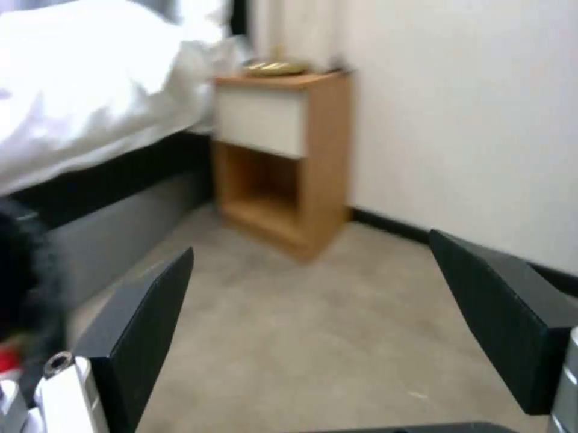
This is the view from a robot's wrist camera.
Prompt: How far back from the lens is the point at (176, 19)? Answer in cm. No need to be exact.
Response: ~107 cm

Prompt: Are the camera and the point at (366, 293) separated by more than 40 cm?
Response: Yes

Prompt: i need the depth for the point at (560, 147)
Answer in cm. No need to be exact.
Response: ~76 cm

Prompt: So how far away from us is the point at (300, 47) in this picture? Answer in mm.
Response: ~1131 mm

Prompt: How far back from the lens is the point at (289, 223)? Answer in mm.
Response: ~1039 mm

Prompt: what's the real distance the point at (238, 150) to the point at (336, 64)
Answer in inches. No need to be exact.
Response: ~17 in

